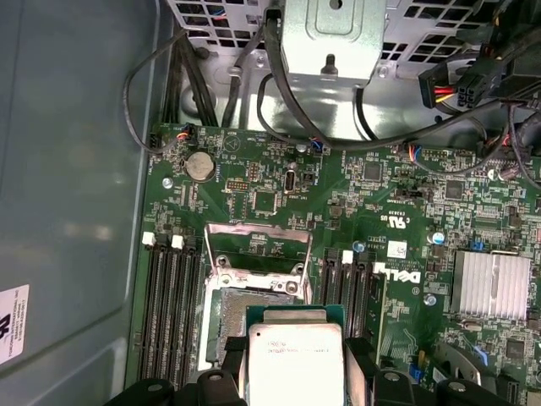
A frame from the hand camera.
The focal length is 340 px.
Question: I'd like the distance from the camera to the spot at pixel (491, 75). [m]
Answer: Approximately 0.151 m

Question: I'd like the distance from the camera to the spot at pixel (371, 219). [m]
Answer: Approximately 0.237 m

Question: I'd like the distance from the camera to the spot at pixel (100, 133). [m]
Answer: Approximately 0.185 m

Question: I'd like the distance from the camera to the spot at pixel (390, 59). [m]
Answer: Approximately 0.243 m

